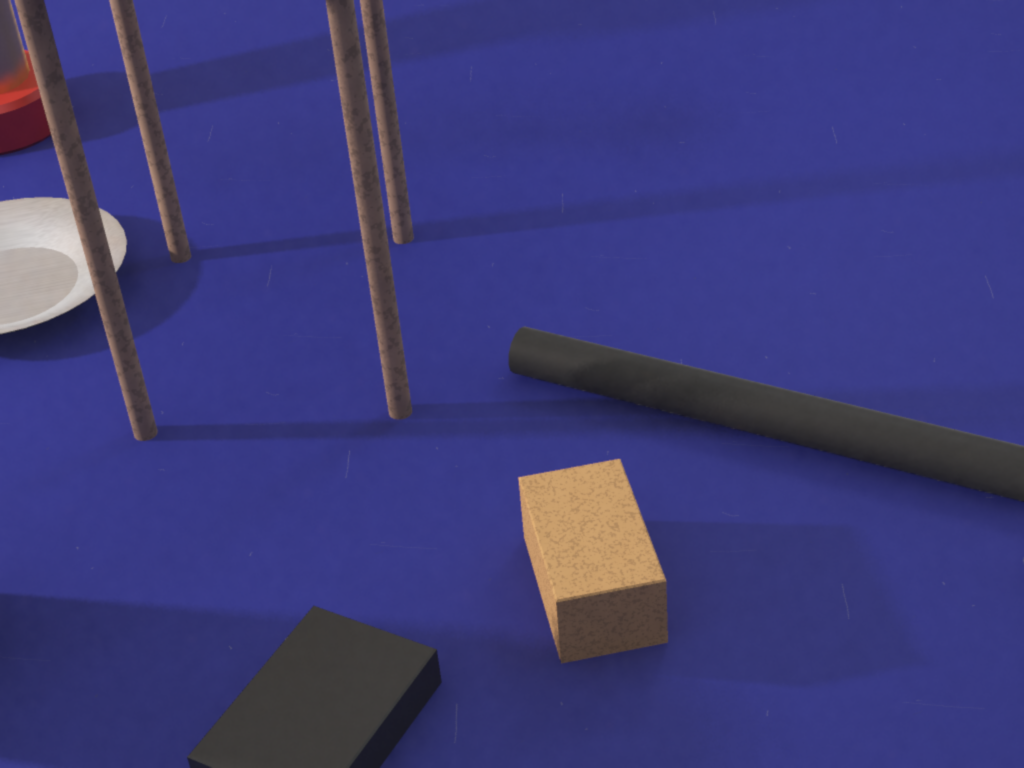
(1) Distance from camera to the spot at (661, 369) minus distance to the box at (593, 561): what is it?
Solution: 121 mm.
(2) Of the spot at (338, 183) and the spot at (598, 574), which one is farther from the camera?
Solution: The spot at (338, 183).
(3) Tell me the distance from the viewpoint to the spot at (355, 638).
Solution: 724 mm.
